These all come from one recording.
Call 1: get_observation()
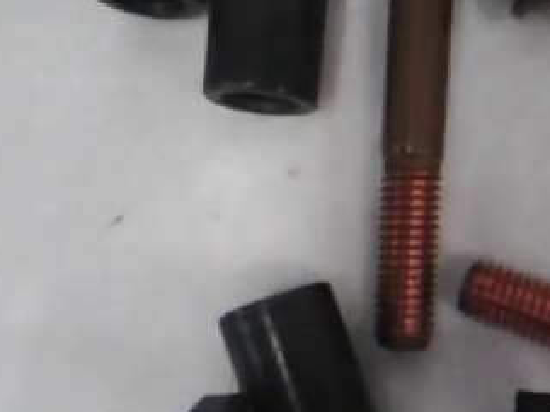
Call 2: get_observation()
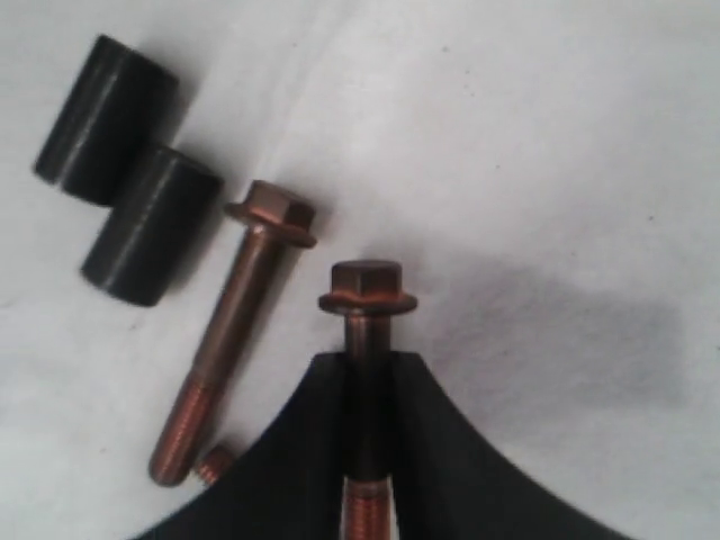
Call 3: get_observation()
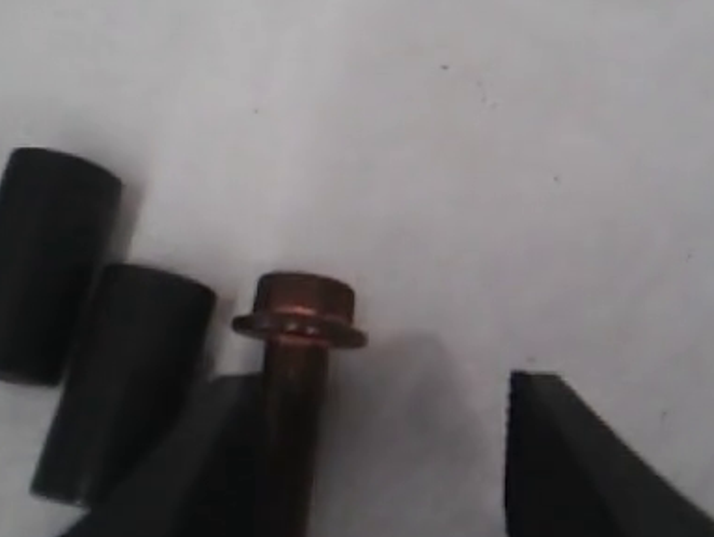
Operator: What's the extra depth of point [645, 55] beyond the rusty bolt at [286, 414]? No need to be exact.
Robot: 0.04 m.
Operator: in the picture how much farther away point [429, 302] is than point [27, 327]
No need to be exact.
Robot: 0.02 m.
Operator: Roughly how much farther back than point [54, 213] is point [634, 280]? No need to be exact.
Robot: 0.02 m.
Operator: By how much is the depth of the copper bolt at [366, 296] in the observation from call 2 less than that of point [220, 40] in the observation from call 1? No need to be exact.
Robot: 0.02 m.
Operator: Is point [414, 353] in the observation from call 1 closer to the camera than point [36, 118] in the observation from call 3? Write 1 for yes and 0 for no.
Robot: 1
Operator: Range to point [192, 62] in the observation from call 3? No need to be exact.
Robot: 0.17 m.
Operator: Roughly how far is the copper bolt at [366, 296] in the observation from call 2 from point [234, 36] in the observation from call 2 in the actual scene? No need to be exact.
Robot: 0.07 m.
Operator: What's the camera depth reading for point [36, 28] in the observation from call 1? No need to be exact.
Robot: 0.15 m.
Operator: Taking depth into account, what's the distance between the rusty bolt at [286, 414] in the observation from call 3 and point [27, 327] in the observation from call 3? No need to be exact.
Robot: 0.04 m.
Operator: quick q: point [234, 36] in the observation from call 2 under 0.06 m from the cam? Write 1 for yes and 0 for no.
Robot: 0
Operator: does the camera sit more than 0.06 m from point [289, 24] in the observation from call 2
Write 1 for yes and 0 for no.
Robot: 1
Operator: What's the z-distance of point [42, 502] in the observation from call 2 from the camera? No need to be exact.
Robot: 0.15 m.
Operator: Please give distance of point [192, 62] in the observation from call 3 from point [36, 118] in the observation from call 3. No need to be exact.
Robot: 0.03 m.
